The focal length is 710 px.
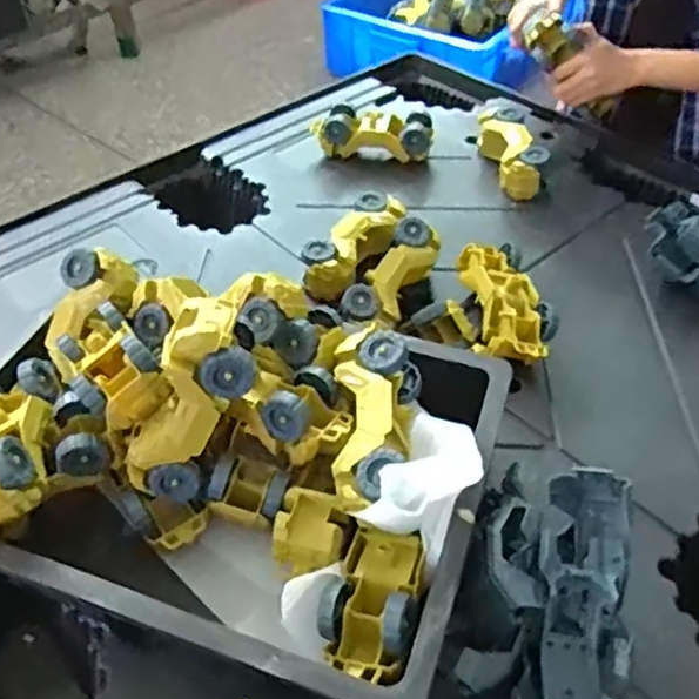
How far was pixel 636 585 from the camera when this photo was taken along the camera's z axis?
577mm

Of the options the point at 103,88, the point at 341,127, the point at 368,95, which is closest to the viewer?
the point at 341,127

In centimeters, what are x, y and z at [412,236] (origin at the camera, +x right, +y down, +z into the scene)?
(6.9, -12.3, 77.4)

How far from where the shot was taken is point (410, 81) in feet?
3.864

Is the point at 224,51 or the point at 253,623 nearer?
the point at 253,623

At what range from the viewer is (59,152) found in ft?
4.053

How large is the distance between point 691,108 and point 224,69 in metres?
0.897

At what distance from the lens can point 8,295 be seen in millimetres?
806

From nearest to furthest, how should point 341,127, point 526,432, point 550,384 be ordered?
point 526,432 → point 550,384 → point 341,127

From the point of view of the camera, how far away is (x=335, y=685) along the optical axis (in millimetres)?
437

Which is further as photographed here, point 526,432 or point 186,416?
point 526,432

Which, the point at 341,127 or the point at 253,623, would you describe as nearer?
the point at 253,623

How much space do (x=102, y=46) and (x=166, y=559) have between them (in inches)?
48.83

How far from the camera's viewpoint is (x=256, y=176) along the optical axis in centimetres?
96.8

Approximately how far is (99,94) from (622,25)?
0.947 metres

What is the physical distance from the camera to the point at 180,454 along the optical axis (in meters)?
0.520

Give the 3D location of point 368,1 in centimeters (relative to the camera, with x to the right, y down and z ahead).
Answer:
(3.8, -69.7, 141.8)

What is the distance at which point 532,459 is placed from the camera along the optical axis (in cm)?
65.0

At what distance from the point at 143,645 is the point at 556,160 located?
0.796 metres

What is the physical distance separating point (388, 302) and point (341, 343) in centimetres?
16.6

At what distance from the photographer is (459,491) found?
1.706 ft

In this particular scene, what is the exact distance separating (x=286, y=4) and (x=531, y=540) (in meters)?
1.547

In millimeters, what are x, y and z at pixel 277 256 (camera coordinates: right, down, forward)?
(-87, -112, 858)
